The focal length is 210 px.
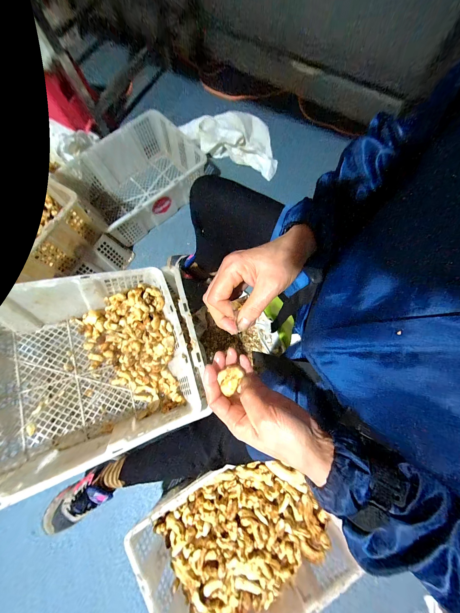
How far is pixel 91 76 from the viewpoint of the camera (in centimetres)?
119.4

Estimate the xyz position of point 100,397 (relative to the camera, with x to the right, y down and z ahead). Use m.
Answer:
(-0.308, 0.216, 0.511)

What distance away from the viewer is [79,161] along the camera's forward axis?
808mm

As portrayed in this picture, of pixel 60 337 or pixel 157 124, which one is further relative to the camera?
pixel 157 124

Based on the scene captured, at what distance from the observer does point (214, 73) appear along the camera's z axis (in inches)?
41.28

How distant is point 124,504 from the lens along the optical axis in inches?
26.40

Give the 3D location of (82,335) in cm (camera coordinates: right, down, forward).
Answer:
(-37.4, 7.4, 54.3)

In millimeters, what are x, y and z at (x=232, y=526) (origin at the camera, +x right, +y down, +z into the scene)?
(7, 591, 576)

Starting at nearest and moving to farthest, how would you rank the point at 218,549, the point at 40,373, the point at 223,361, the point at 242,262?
the point at 242,262, the point at 223,361, the point at 40,373, the point at 218,549

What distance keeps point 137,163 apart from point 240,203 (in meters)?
0.798

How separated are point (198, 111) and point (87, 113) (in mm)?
748

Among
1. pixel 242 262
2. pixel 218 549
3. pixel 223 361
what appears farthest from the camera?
pixel 218 549

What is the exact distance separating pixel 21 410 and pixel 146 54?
63.06 inches

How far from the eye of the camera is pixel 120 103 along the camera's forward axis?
4.314 ft

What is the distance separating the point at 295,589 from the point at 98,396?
0.668m

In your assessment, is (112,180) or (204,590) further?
(112,180)

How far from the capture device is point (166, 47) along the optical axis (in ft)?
3.302

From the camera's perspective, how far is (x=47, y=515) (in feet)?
1.759

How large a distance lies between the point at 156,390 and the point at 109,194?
868mm

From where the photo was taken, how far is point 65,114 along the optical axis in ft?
2.670

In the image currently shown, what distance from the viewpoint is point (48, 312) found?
501 mm

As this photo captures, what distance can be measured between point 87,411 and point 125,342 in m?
0.173

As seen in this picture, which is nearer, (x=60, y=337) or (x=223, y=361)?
(x=223, y=361)
